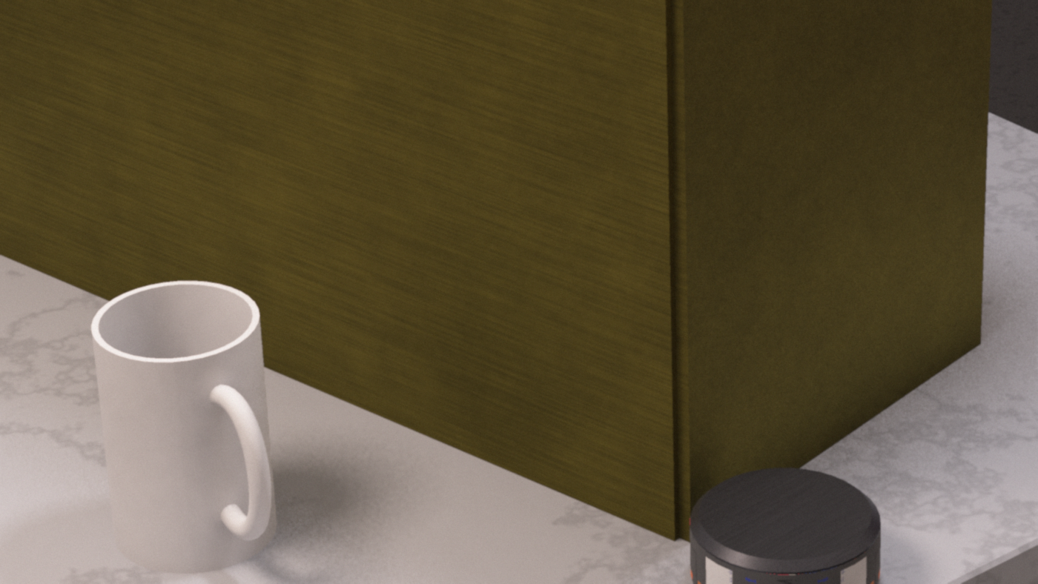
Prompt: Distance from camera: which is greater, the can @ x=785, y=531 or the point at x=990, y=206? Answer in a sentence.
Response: Of the two, the can @ x=785, y=531 and the point at x=990, y=206, the farther is the point at x=990, y=206.

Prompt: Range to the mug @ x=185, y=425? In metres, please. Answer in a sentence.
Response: From where the picture was taken, the mug @ x=185, y=425 is about 1.50 metres away.

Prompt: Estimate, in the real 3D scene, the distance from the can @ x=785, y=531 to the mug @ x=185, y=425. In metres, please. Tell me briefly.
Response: The can @ x=785, y=531 and the mug @ x=185, y=425 are 0.27 metres apart.

